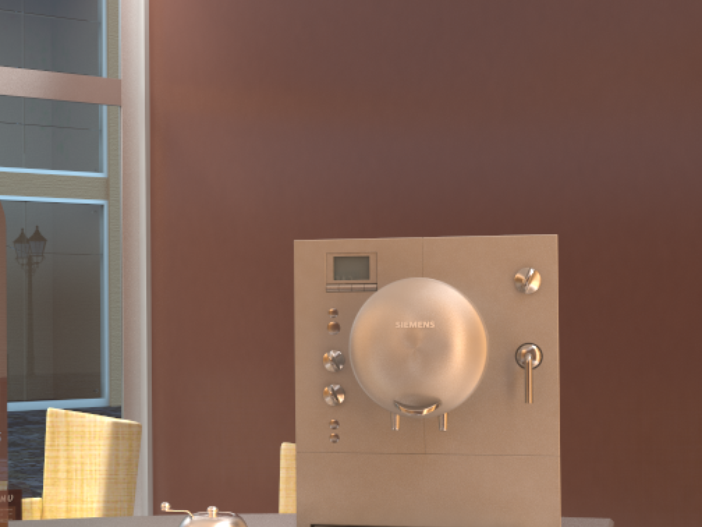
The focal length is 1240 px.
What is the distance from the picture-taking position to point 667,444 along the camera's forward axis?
132 inches

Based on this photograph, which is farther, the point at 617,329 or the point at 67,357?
the point at 67,357

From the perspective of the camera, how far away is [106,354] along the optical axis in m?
6.48

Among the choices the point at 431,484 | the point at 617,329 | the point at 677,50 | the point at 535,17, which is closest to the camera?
the point at 431,484

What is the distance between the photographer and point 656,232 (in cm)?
342

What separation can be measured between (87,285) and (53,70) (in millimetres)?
1128

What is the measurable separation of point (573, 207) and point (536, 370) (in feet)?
8.55

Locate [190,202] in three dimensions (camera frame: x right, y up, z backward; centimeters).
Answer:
(-81, 31, -621)

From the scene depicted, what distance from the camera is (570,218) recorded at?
381cm

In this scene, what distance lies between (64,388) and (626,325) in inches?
143

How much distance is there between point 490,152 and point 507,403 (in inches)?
119

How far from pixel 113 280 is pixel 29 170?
0.73 meters

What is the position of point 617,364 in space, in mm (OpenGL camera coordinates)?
(763, -291, -3580)

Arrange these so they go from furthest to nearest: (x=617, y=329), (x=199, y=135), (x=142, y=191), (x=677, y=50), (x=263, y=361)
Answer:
(x=142, y=191)
(x=199, y=135)
(x=263, y=361)
(x=617, y=329)
(x=677, y=50)

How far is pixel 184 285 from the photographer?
625cm

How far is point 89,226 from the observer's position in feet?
21.2

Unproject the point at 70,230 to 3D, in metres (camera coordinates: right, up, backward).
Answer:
(-1.47, 0.17, -6.39)

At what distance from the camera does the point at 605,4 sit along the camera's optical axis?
12.0 feet

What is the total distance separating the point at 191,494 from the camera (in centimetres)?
616

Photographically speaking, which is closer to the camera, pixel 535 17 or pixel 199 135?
pixel 535 17

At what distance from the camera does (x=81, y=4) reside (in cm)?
649

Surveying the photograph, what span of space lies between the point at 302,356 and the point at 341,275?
0.31 feet

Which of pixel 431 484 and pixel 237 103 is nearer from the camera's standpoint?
pixel 431 484
